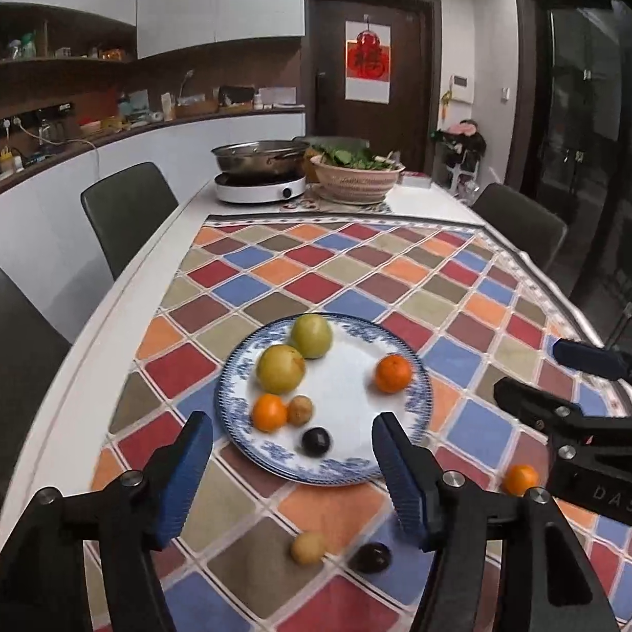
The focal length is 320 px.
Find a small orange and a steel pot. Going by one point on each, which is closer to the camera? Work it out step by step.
Small orange: at (393, 372), depth ≈ 29.4 cm
Steel pot: at (265, 159), depth ≈ 66.0 cm
Depths: 29.4 < 66.0
Closer: small orange
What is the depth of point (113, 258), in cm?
69.7
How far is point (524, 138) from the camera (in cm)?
117.7
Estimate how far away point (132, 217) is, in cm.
76.0
